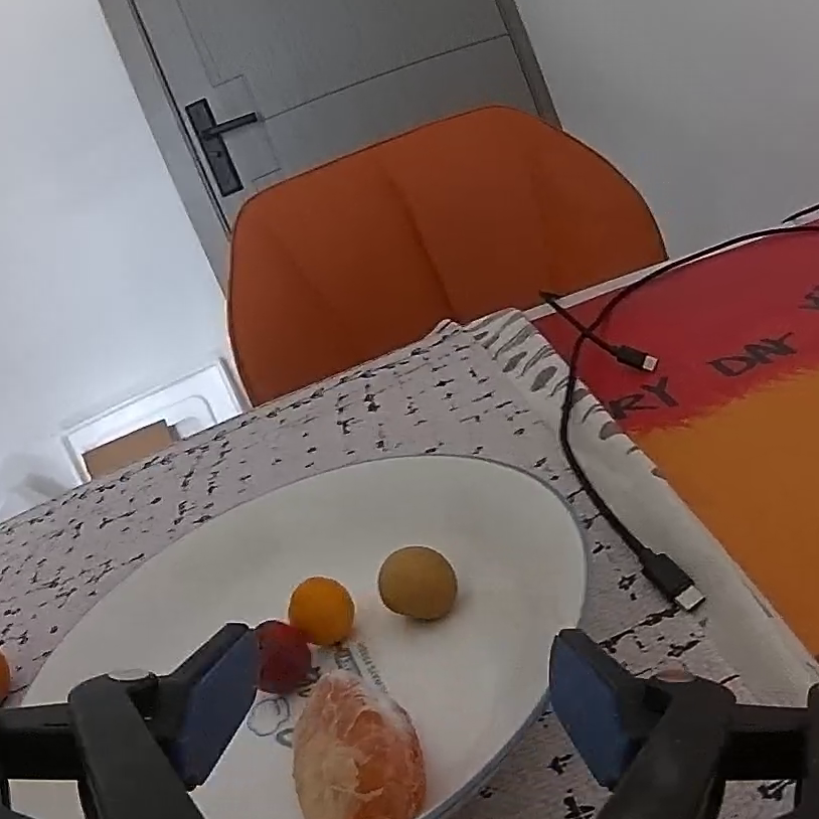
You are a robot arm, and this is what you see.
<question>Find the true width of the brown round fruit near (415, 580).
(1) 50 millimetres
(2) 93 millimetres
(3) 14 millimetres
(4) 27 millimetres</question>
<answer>4</answer>
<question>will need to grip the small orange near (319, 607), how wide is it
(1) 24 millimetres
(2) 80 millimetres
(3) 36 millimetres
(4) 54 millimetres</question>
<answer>1</answer>
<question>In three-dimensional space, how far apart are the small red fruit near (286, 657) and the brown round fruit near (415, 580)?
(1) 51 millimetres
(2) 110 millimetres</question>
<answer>1</answer>
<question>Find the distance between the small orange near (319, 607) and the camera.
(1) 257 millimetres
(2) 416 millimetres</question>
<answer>1</answer>
